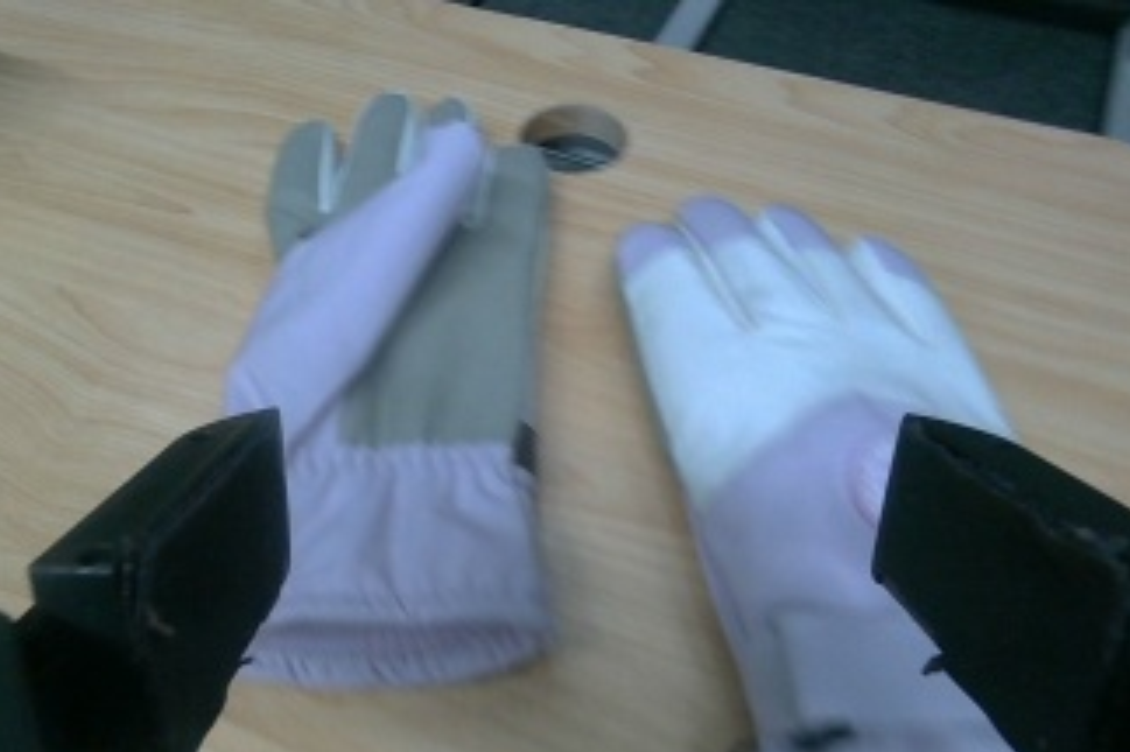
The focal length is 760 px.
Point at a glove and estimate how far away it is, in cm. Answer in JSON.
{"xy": [386, 355], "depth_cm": 25.5}
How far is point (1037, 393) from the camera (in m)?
0.27
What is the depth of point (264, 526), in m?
0.09
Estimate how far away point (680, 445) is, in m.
0.23
